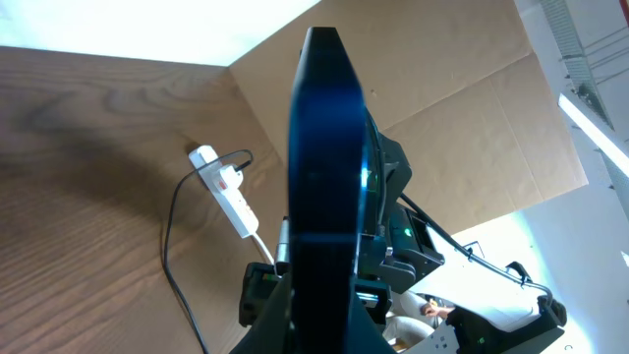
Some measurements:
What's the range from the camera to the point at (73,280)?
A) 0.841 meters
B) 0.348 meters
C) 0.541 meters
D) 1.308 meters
B
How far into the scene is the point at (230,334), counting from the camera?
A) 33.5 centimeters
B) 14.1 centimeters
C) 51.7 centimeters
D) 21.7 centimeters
C
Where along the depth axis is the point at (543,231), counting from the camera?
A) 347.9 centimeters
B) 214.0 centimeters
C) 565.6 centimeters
A
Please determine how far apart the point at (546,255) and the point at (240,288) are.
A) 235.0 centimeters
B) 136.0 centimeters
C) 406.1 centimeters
C
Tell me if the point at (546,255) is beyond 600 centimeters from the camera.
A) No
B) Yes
A
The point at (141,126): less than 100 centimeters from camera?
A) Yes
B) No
A
